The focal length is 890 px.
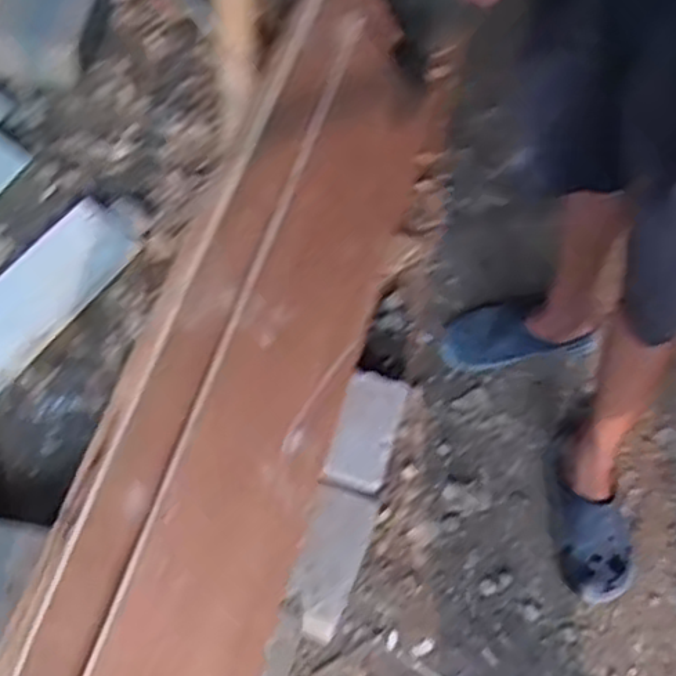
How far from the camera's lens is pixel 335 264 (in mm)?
1554

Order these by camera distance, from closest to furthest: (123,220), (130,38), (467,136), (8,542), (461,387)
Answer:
(8,542) < (461,387) < (123,220) < (467,136) < (130,38)

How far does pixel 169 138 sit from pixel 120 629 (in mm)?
1222

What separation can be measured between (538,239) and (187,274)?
71.1cm

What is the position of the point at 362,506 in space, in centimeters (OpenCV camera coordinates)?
(3.8, 26.1, 137.2)

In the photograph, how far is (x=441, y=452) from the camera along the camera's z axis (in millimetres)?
1532

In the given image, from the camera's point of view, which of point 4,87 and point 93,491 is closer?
point 93,491

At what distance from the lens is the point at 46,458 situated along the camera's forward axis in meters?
1.470

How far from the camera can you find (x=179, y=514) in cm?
115.4

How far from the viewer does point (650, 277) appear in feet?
3.834

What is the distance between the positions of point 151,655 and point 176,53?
1.621 meters

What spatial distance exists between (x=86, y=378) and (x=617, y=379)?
94.0 centimetres

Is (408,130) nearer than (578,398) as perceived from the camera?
No

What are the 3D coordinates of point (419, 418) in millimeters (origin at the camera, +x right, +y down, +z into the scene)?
(141, 139, 1540)

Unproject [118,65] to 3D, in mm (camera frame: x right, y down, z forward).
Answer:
(-526, -650, 2134)

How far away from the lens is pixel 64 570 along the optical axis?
1.050m

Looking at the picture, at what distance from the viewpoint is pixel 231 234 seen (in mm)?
1331

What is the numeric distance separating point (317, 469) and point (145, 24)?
144.3cm

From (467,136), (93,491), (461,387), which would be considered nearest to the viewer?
(93,491)

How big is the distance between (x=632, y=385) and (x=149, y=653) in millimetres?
942

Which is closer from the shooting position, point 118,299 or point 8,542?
point 8,542

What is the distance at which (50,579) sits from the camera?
1055mm

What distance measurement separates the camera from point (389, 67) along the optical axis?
1870mm
